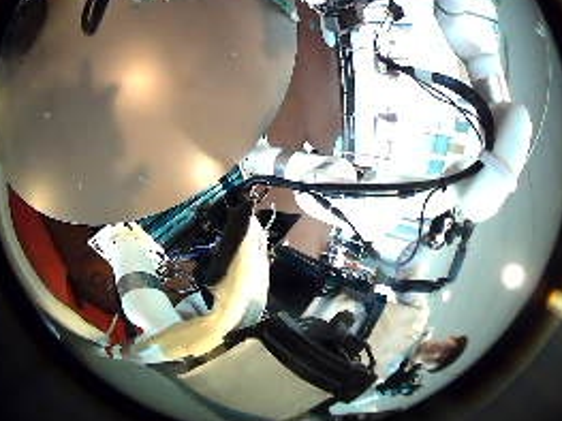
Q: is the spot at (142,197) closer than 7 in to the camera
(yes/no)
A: no
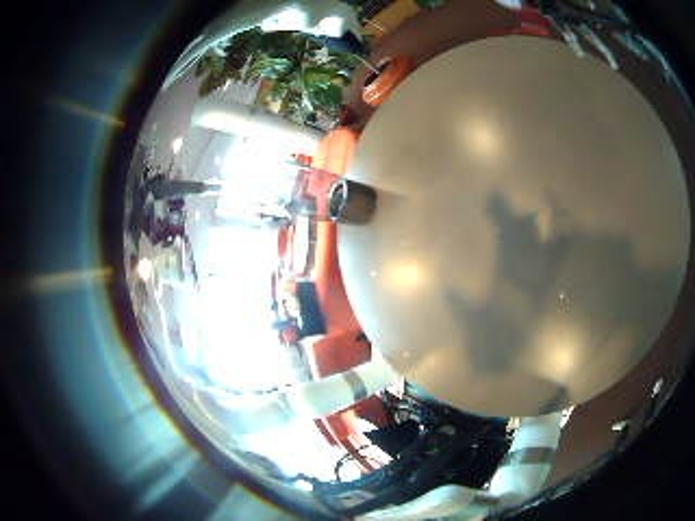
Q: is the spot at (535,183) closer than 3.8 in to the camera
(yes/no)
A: no
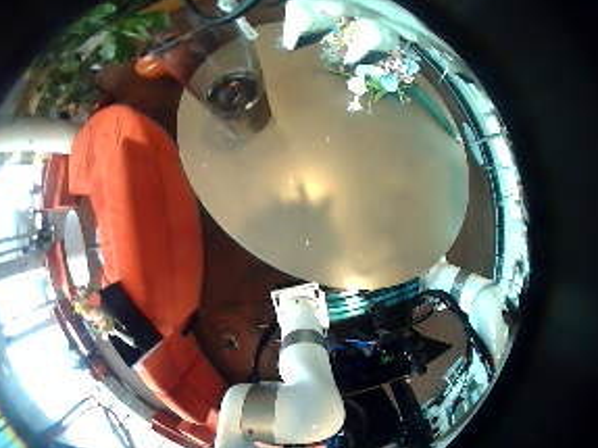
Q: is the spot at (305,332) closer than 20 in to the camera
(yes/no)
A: yes
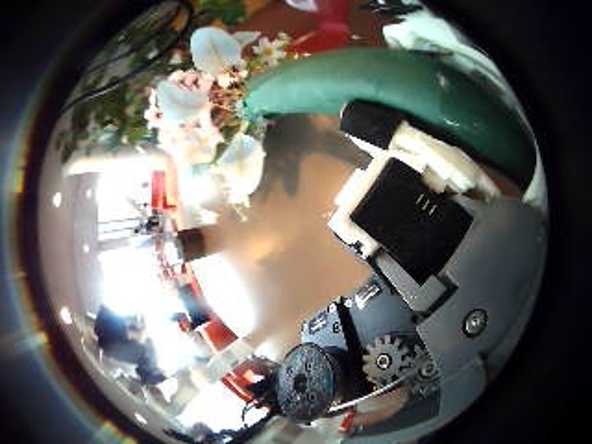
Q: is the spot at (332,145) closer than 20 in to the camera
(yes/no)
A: yes
